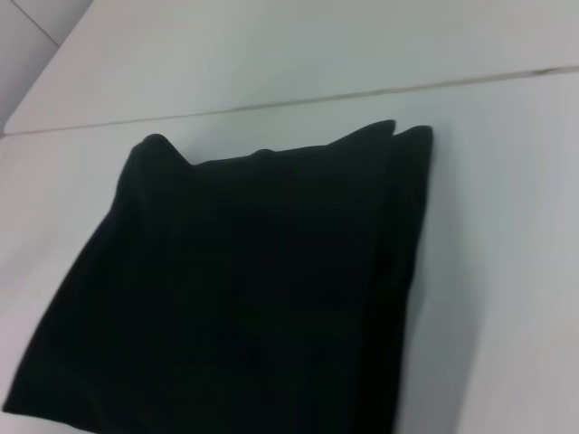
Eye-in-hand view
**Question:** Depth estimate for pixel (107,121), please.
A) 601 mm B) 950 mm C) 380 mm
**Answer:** A

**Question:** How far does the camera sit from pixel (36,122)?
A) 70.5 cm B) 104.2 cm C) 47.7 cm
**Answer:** A

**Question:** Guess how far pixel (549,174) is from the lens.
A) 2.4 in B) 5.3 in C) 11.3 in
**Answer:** C

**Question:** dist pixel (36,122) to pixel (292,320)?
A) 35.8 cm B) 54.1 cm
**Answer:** B

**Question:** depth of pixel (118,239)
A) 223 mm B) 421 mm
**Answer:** B

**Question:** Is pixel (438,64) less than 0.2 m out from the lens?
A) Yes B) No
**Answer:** B

